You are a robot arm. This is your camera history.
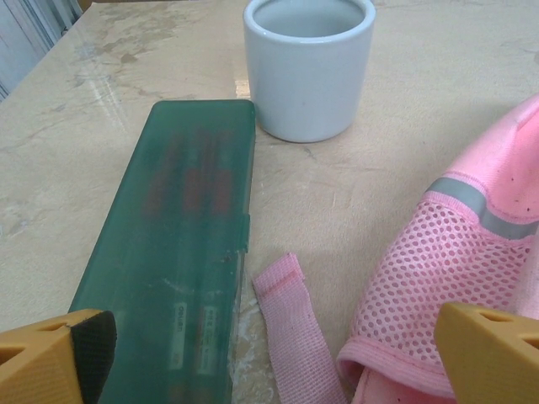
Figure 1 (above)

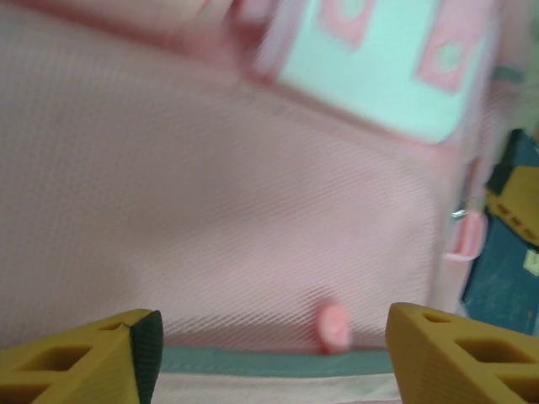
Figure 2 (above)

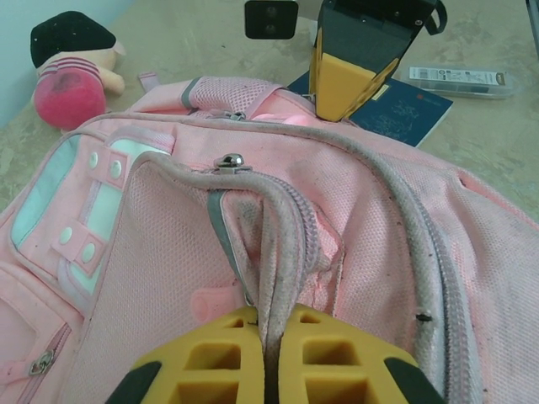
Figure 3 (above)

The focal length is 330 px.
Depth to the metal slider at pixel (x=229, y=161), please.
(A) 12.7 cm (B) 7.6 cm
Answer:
A
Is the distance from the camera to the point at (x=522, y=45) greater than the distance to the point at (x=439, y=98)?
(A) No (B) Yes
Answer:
B
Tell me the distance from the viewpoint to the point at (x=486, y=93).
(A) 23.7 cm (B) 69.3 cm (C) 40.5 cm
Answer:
C
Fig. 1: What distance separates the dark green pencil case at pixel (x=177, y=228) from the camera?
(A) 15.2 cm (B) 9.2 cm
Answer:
A
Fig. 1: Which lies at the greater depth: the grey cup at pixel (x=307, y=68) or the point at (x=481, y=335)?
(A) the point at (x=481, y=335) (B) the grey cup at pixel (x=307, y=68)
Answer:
B
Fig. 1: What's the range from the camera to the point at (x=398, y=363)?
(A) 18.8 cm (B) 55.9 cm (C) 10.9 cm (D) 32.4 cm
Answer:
C
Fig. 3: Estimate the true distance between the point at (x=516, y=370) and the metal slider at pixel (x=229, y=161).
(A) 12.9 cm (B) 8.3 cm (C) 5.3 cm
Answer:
A
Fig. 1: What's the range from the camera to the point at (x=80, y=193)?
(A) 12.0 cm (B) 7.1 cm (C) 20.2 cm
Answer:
C
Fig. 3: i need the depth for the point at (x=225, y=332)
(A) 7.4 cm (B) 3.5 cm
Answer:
A
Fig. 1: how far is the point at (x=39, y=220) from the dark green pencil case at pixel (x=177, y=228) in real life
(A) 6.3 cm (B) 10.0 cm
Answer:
B
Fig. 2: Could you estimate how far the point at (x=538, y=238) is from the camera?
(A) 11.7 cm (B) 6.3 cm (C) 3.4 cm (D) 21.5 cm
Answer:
D
